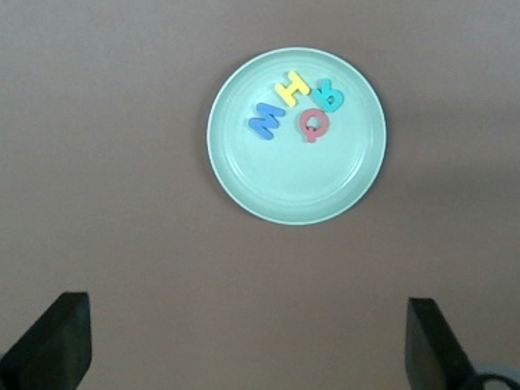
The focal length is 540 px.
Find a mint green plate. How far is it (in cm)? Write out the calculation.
Pixel: (286, 178)
Opposite edges: (207, 136), (386, 136)
Size in the image = 386 − 207 = 179 px
Physical size ≈ 20.0 cm
Distance from the camera = focal length × physical size ÷ size in the image = 540 × 20.0 ÷ 179 = 60.3 cm
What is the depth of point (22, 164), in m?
0.622
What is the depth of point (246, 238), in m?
0.639
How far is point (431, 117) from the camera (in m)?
0.627
